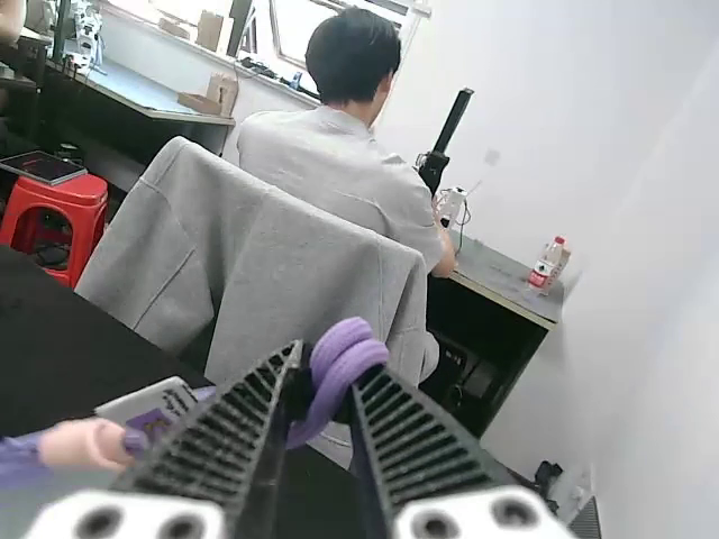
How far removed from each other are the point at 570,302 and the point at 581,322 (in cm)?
12.5

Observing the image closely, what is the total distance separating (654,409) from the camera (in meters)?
1.384

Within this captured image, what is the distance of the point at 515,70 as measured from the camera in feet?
6.575

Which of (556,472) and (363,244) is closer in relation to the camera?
(363,244)

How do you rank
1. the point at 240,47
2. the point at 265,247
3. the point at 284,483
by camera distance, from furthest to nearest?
1. the point at 240,47
2. the point at 265,247
3. the point at 284,483

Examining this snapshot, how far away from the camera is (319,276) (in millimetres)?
810

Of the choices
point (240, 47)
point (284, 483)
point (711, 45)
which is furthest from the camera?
point (240, 47)

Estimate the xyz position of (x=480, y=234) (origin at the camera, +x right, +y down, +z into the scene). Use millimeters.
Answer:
(552, -132, 2201)

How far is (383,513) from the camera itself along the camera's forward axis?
0.081 m

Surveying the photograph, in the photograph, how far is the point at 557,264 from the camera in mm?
1927

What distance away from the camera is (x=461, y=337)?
80.67 inches

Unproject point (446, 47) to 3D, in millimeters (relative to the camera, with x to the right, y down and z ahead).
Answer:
(382, -882, 2077)

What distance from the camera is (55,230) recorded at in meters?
1.993

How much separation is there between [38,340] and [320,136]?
1.929 feet

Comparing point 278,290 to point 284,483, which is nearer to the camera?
point 284,483

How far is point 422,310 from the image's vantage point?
0.846m

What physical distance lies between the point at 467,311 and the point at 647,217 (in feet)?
2.363

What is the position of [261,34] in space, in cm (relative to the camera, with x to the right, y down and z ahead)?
(-44.4, -112.0, 248.4)

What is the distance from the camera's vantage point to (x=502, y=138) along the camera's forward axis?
6.773 feet

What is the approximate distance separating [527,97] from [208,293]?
1.621 m

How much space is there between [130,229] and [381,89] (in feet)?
1.812

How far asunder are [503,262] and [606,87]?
2.470 feet

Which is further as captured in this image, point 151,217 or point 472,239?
point 472,239
